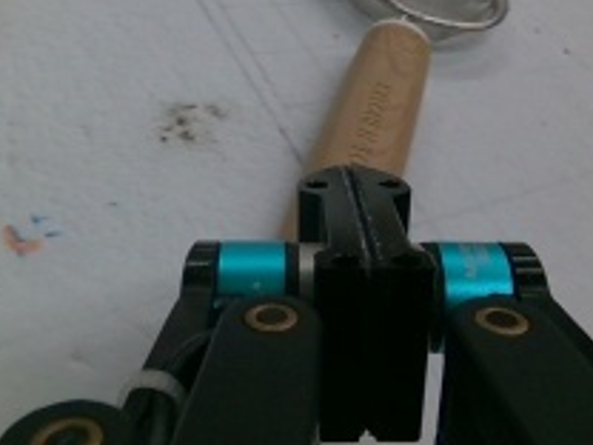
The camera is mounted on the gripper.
Which is closer: the spot at (x=349, y=112), the spot at (x=320, y=44)?
The spot at (x=349, y=112), it seems.
The spot at (x=84, y=289) — depth? In millimeters, please.
About 127 mm from the camera.
How far apart, point to point, are the spot at (x=320, y=44) and the spot at (x=129, y=115)? In millimeters, please.
Roughly 75 mm in a straight line.
Tell me the distance from the viewpoint to the spot at (x=138, y=95). In millimeters, please.
The camera is 165 mm from the spot at (x=138, y=95).
How far away does the spot at (x=129, y=115) sit from the point where this was shot? In millimeters, please.
Its depth is about 160 mm.
How much more depth does the spot at (x=106, y=223) have than the spot at (x=7, y=423)? In millimeters, please.
About 30 mm.
